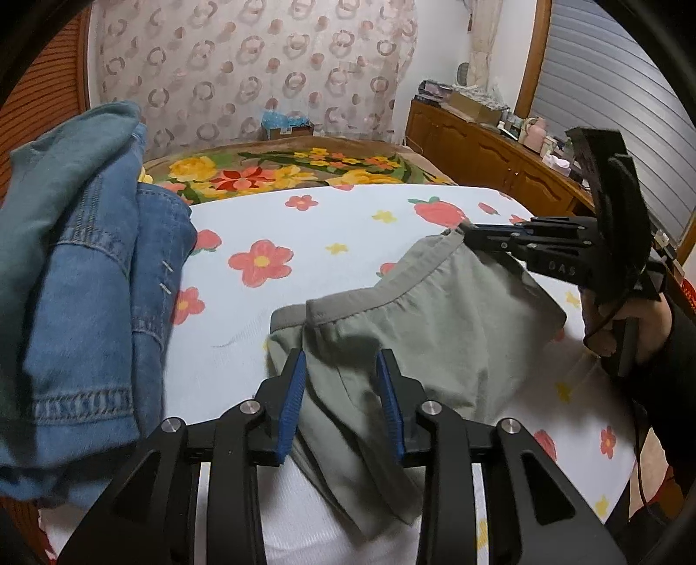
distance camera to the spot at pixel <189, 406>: 12.4 cm
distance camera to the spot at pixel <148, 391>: 10.0 cm
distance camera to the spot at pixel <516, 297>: 17.1 cm
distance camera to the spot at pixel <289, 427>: 7.7 cm
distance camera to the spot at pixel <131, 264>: 12.6 cm
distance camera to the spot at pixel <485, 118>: 124.8 cm
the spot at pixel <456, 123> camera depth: 135.4 cm
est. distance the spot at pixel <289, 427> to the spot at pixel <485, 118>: 186.7 cm
